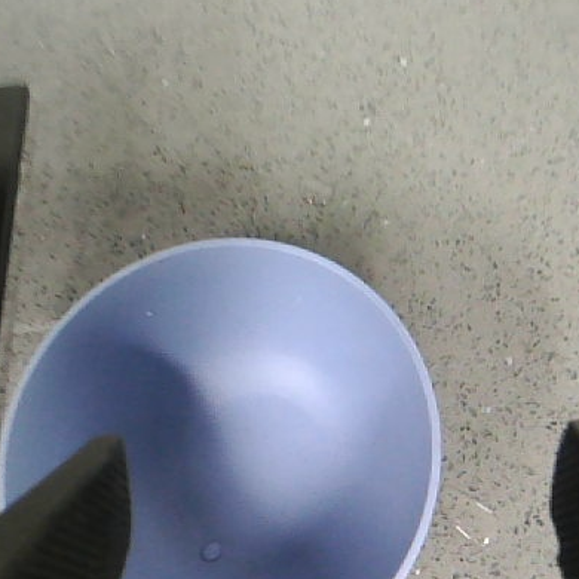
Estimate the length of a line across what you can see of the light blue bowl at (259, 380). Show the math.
Physical span: about 14.8 cm
Edge pixels: (0, 447), (440, 447)
Span in the image = 440 - 0 = 440 px
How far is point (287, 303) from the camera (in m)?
0.291
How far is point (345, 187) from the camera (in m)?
0.362
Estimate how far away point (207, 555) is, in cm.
28.7
